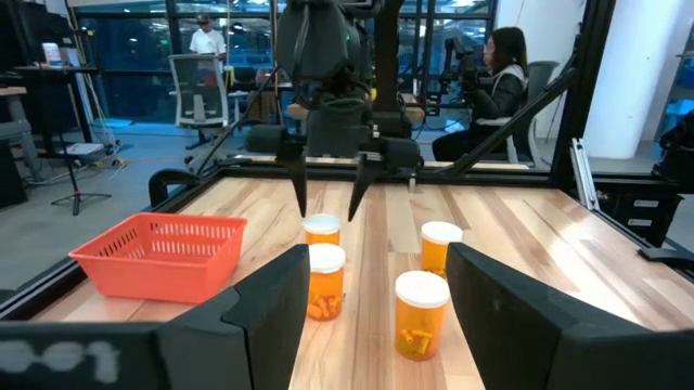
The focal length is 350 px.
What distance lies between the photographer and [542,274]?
0.435 m

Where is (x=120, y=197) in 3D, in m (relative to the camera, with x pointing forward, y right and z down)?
(2.853, -1.875, -0.012)

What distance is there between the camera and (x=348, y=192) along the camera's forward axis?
0.693 m

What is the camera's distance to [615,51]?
3.167 metres

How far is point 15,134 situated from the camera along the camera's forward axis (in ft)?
9.222

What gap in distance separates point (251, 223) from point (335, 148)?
284 mm

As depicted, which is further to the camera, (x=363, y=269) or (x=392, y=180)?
(x=392, y=180)

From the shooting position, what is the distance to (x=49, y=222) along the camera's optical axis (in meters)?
2.426

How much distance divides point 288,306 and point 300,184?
0.325 metres

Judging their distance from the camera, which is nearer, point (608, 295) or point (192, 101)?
point (608, 295)

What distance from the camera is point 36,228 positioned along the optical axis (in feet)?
7.673

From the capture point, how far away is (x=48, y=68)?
280.2 cm

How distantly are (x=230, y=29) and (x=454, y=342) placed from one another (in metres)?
4.011

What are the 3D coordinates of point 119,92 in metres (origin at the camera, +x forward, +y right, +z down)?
(4.007, -2.651, -1.230)

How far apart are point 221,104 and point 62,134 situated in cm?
159.2

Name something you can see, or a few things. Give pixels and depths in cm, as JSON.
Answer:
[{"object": "table", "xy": [369, 249], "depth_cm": 48.5}]

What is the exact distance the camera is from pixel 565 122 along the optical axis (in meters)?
0.683

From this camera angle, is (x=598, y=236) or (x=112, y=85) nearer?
(x=598, y=236)
